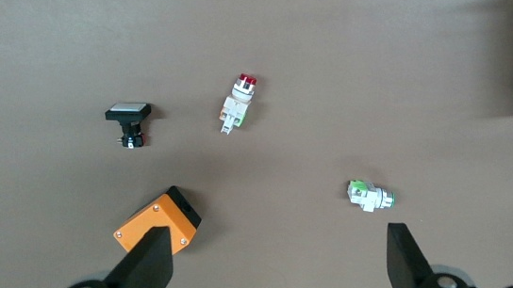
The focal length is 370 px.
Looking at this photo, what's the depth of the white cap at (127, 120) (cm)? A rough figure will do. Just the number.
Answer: 49
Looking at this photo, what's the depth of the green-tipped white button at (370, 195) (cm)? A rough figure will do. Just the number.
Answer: 51
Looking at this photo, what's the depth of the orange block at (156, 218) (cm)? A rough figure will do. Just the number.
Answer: 48
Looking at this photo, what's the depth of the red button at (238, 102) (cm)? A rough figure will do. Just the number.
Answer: 49
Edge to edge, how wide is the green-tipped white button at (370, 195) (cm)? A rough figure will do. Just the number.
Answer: 4
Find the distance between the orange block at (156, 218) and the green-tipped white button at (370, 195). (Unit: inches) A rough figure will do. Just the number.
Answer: 11
